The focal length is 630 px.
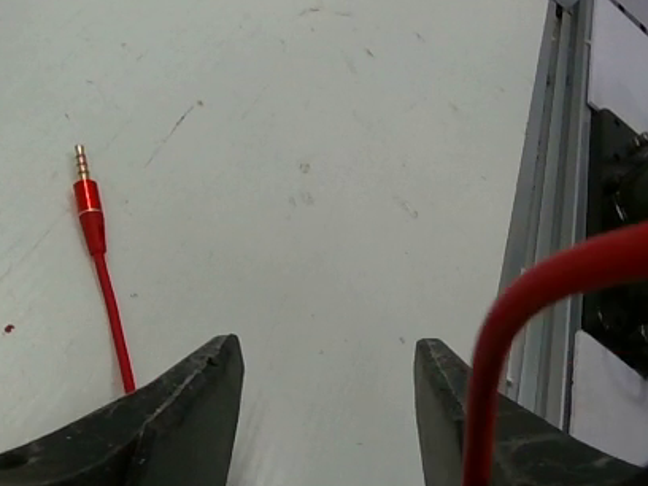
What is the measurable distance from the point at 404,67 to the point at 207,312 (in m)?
0.198

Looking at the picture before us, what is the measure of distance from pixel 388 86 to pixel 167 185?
0.148m

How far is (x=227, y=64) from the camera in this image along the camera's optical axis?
0.270m

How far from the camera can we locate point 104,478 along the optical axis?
0.227ft

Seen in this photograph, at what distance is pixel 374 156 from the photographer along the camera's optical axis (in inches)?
11.45

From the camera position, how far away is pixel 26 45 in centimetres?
22.2

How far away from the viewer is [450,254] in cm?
28.3

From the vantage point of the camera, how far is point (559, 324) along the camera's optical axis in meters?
0.305

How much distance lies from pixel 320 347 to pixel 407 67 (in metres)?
0.186

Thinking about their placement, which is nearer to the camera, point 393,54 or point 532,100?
point 393,54

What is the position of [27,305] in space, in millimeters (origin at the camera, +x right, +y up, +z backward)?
(-83, -18, -177)

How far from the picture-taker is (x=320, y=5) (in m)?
0.329

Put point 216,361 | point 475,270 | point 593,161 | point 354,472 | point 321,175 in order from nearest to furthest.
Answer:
point 216,361 → point 354,472 → point 321,175 → point 475,270 → point 593,161

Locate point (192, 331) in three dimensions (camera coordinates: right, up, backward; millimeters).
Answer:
(-42, -28, -199)

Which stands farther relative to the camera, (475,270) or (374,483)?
(475,270)

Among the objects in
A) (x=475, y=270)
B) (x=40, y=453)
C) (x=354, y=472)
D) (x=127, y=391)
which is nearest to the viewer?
(x=40, y=453)

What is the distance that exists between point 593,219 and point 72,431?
1.080ft

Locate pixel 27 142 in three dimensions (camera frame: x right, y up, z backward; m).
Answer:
(-0.094, 0.032, -0.203)

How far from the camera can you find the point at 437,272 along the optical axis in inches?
10.78

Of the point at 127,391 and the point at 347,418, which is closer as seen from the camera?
the point at 127,391

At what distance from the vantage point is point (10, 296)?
176 millimetres

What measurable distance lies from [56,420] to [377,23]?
26.9 centimetres

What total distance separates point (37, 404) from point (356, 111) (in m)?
0.194
